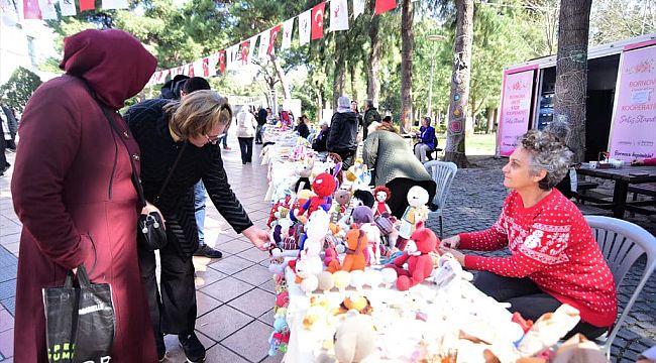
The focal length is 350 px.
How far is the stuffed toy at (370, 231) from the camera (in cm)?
152.1
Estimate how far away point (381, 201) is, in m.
2.02
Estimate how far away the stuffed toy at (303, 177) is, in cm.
315.8
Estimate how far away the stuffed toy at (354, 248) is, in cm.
137.2
